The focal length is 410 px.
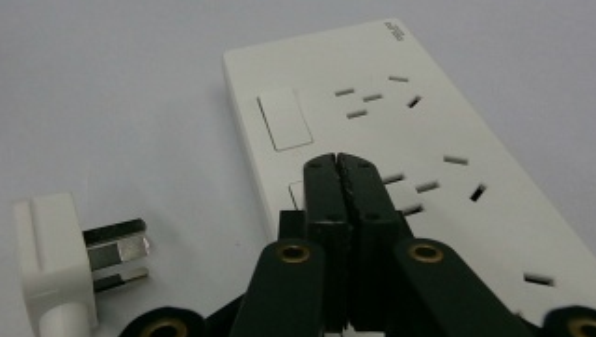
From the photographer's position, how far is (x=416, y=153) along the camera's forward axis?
138 millimetres

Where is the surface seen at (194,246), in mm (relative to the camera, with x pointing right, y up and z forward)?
(-37, -28, 146)

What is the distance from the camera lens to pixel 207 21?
0.771 feet

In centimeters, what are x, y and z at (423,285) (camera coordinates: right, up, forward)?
(1.9, -1.8, 6.2)

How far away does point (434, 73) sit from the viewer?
0.535 ft

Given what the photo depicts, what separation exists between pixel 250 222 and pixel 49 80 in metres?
0.138

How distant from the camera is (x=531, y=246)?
0.379 feet

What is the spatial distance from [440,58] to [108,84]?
169 mm

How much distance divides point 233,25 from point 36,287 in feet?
0.570

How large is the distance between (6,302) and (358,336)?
122mm

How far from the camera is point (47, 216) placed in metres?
0.116

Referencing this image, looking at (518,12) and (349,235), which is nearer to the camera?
(349,235)

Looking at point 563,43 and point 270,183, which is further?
point 563,43

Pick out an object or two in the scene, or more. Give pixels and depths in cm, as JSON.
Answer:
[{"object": "plug", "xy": [54, 250], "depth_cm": 10.9}, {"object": "power strip", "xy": [427, 142], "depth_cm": 14.1}]

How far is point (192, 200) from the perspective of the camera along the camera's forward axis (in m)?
0.159

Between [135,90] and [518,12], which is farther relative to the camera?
[518,12]

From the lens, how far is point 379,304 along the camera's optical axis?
77 mm

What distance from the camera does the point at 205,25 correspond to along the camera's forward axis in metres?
0.232
